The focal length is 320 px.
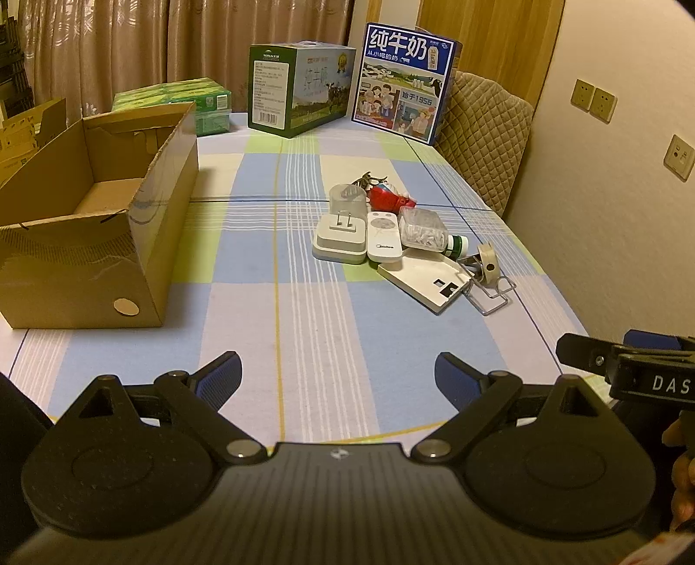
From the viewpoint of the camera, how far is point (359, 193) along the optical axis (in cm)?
46.0

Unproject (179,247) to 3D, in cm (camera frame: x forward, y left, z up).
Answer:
(36.1, 19.6, 3.5)

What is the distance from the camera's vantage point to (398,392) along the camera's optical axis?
264 millimetres

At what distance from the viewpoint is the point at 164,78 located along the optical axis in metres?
1.22

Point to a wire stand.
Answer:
(487, 270)

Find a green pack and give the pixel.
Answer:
(183, 102)

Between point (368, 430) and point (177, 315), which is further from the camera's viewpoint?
point (177, 315)

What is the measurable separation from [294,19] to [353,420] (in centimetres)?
161.6

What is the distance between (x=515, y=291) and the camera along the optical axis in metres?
0.39

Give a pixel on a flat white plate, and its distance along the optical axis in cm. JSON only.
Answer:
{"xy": [426, 278], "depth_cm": 37.5}

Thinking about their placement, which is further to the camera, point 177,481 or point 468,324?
point 468,324

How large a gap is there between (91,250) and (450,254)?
39.4 cm

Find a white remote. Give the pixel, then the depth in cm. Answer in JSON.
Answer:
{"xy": [383, 242], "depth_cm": 38.4}

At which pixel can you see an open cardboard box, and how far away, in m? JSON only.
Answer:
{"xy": [87, 217], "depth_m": 0.177}

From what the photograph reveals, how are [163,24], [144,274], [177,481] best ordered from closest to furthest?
1. [177,481]
2. [144,274]
3. [163,24]

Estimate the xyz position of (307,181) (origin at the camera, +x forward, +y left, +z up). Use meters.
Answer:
(0.520, 0.053, 0.156)

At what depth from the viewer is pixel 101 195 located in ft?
1.38

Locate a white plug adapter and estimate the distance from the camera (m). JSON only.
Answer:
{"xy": [340, 237], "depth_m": 0.372}

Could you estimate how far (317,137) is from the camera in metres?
0.68

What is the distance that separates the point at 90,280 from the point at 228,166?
0.38 meters

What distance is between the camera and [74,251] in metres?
0.19

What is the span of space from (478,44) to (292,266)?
0.87 m

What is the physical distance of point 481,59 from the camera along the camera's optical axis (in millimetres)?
735
